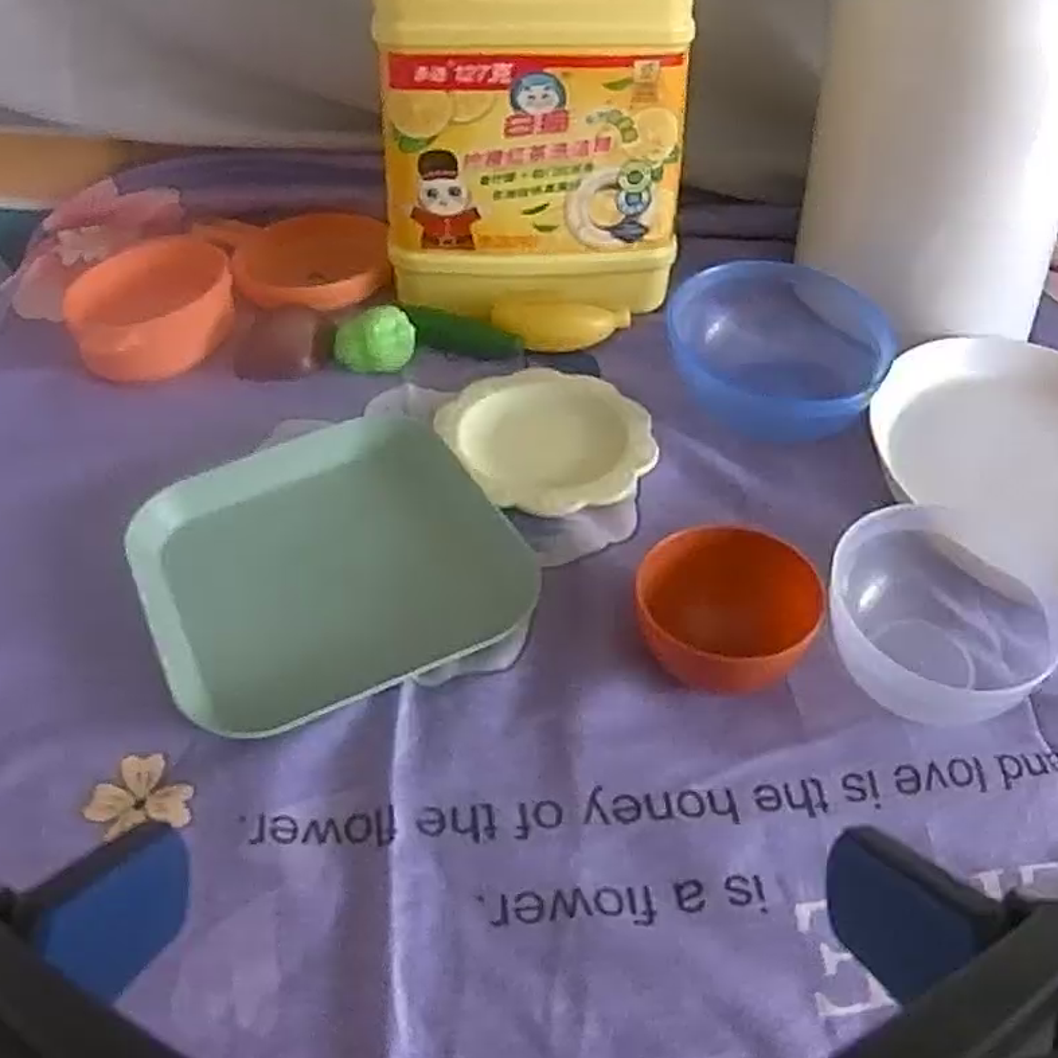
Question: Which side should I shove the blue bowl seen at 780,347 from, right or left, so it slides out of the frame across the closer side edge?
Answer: Left.

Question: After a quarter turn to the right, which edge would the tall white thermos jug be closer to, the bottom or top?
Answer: Bottom.

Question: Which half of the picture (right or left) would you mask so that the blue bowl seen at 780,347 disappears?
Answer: Right.

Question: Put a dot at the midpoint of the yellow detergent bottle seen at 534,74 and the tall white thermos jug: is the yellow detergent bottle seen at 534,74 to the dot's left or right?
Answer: Left.

